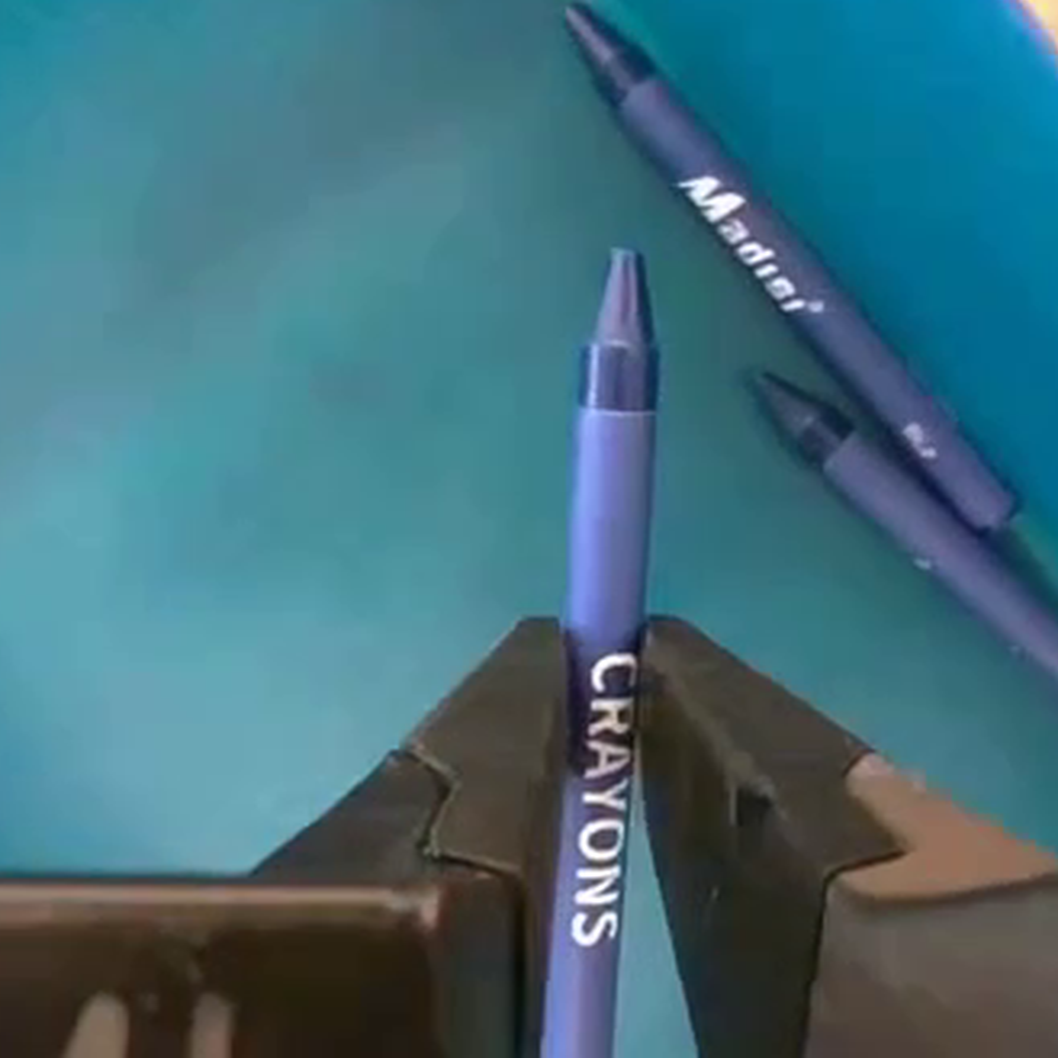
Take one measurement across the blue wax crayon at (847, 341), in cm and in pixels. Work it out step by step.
True span ≈ 8.8 cm
Endpoints: (567, 14), (1002, 522)
Apparent span = √((1002 − 567)² + (522 − 14)²) = 669 px
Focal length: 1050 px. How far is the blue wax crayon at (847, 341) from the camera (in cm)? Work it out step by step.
Depth = focal length × true span ÷ apparent span = 1050 × 8.8 ÷ 669 = 13.8 cm
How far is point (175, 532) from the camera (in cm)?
15.0
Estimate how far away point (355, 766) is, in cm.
15.2
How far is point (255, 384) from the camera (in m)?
0.147
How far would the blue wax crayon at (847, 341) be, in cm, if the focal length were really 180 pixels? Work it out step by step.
Depth = focal length × true span ÷ apparent span = 180 × 8.8 ÷ 669 = 2.4 cm
